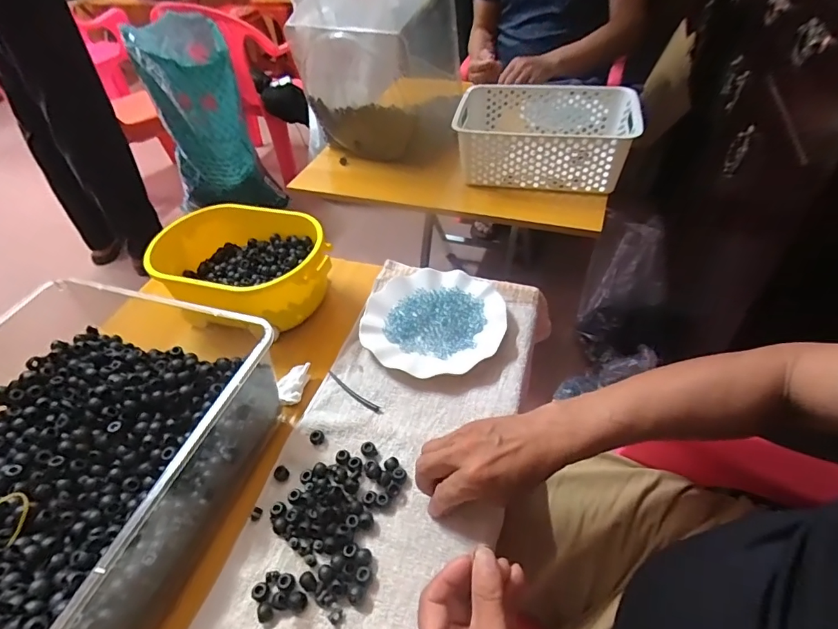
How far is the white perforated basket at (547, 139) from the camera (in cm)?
86.8
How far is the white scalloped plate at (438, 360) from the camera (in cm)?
61.9
